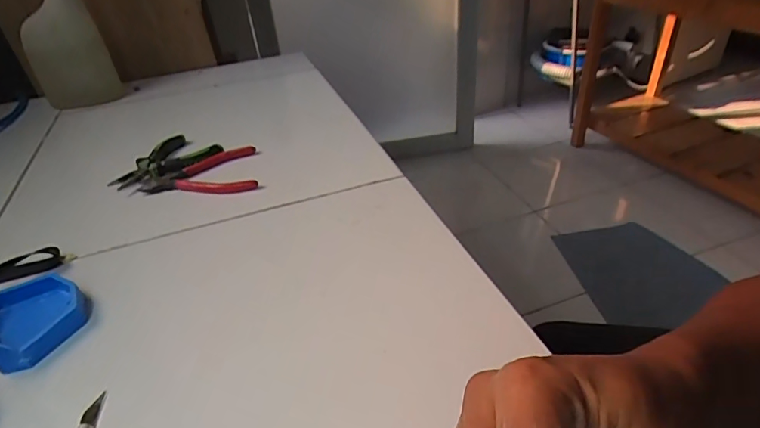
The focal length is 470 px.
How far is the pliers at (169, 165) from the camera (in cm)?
52.6
